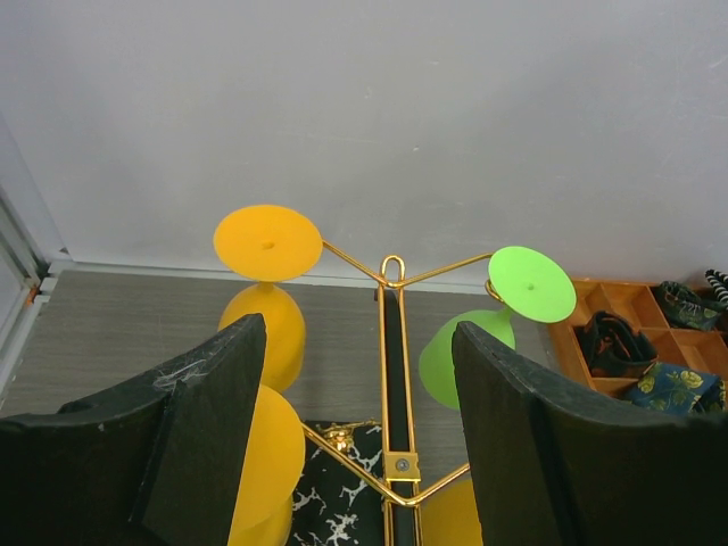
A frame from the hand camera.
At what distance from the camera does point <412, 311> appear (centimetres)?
65.9 cm.
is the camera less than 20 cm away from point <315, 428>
No.
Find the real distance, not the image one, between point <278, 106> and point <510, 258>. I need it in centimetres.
28.2 cm.
